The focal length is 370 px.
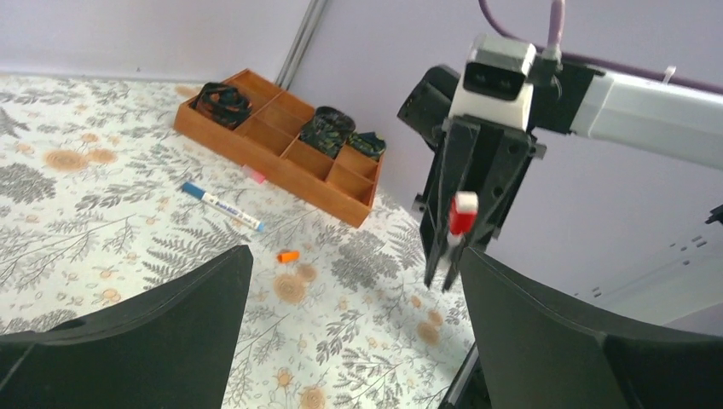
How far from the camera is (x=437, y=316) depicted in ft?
1.917

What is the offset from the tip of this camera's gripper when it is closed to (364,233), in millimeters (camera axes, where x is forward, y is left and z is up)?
(495, -4, -26)

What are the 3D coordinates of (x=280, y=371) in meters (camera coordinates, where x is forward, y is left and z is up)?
(0.390, 0.089, -0.174)

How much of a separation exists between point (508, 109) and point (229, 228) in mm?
381

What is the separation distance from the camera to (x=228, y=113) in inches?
22.89

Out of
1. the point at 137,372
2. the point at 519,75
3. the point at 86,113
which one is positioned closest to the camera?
the point at 137,372

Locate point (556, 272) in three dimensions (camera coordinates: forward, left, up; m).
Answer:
(0.731, -0.387, -0.128)

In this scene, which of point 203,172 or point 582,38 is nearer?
point 203,172

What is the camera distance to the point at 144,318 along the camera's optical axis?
0.078 m

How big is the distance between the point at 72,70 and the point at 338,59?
516mm

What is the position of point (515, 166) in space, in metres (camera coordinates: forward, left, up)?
(0.263, -0.110, 0.030)

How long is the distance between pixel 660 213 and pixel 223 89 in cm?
76.4

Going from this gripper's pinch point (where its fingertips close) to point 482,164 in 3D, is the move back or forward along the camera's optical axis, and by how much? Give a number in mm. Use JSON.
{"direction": "forward", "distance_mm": 134}

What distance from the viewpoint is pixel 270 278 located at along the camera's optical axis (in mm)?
472

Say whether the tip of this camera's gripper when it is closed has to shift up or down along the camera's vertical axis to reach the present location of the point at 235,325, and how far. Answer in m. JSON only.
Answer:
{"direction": "down", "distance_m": 0.023}

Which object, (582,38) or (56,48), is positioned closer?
(56,48)

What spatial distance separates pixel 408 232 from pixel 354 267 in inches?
7.49

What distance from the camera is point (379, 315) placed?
523 mm

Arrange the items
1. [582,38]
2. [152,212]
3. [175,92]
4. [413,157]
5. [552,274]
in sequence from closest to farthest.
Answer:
[152,212] → [582,38] → [175,92] → [552,274] → [413,157]

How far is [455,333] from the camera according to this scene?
0.577 m

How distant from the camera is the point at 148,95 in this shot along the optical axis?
0.618 metres

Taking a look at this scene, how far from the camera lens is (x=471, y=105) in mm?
278

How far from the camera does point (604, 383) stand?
63mm

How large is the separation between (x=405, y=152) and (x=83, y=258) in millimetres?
629

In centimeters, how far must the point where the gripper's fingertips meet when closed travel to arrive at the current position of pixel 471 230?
13.8

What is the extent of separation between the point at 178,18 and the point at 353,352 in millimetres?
630

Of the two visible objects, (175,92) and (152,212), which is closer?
(152,212)
